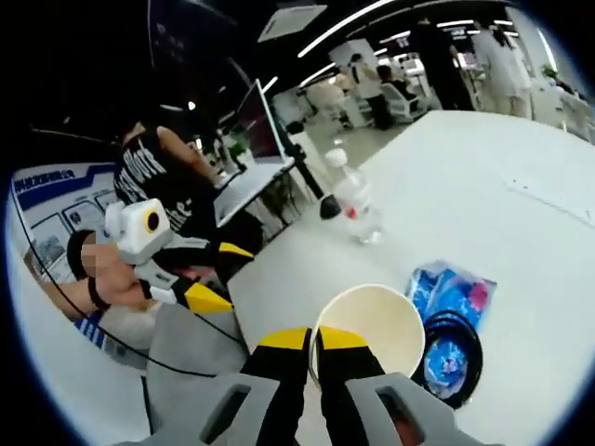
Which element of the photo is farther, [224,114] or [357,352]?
[224,114]

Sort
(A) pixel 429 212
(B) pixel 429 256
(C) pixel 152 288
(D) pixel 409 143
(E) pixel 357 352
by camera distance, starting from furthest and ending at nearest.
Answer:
(D) pixel 409 143 → (A) pixel 429 212 → (B) pixel 429 256 → (C) pixel 152 288 → (E) pixel 357 352

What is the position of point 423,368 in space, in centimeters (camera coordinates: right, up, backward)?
(11.8, -13.8, -13.7)

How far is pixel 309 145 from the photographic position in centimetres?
174.0

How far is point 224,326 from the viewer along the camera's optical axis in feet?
1.179

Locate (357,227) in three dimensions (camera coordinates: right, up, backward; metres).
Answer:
(0.089, 0.008, -0.340)

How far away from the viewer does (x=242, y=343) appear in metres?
0.341

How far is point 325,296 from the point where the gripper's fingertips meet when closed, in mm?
202

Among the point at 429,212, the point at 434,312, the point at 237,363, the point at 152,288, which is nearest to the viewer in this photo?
the point at 152,288

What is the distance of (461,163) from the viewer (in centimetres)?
37.0

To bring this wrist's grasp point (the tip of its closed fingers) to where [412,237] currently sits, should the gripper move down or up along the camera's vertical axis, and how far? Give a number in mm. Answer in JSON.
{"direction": "up", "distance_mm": 45}

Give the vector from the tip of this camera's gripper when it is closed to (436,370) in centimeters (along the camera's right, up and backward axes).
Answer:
(13.1, -9.8, -1.3)

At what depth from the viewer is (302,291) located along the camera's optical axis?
1.169 ft

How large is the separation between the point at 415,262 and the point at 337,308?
0.229 meters

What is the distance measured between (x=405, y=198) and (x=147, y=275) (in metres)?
0.482

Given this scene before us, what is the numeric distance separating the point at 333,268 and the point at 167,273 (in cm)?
27.7

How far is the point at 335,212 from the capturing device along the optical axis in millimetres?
478

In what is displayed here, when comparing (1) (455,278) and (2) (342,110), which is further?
(2) (342,110)

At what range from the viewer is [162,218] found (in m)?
0.203

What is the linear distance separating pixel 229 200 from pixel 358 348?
0.587m

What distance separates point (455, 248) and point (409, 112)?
2649mm

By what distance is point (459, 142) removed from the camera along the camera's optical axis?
0.436m

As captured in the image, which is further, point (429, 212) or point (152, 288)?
point (429, 212)

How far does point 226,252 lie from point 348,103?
3882 mm

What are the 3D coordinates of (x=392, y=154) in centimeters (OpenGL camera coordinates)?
(28.5, 25.7, -57.6)

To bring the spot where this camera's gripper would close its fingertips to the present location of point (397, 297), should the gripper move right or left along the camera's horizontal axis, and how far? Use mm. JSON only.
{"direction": "right", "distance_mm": 46}

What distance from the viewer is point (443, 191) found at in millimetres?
344
